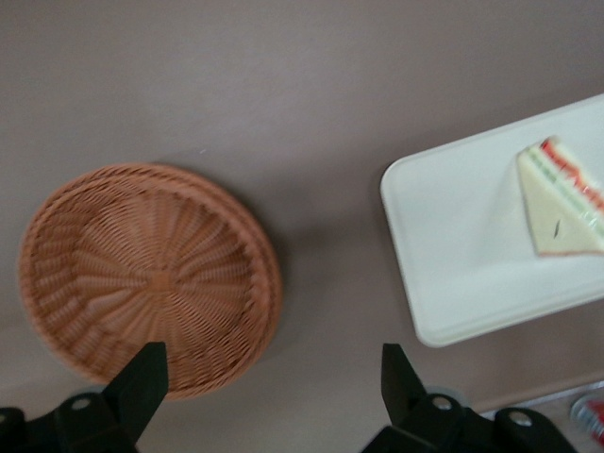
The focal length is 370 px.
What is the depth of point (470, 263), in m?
0.483
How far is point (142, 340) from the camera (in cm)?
47.6
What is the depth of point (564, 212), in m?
0.419
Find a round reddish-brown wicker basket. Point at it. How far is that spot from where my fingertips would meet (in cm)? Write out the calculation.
Where the fingertips would meet: pixel (277, 348), depth ≈ 16.3 cm
Round reddish-brown wicker basket: pixel (142, 254), depth ≈ 44.2 cm
Ahead = object depth - fingertip depth = 44.2 - 16.3 = 27.9 cm
Right of the fingertips ≈ -18.5 cm
Down from the fingertips ≈ -2.5 cm
Straight-line distance = √(ahead² + right² + down²) = √(27.9² + (-18.5)² + (-2.5)²) = 33.6 cm
